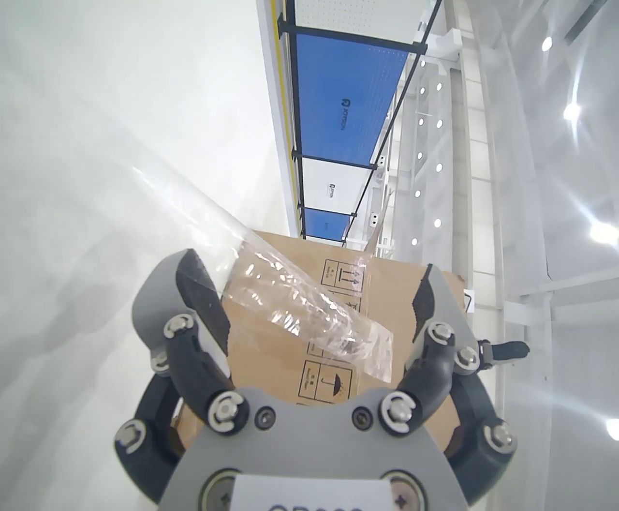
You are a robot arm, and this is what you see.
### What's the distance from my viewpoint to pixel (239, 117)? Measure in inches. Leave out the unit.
8.5

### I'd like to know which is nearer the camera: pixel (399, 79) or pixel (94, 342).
pixel (94, 342)

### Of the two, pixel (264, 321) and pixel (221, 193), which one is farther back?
pixel (264, 321)

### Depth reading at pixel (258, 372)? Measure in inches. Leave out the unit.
8.8

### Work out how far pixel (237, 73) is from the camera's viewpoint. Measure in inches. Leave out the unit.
7.6

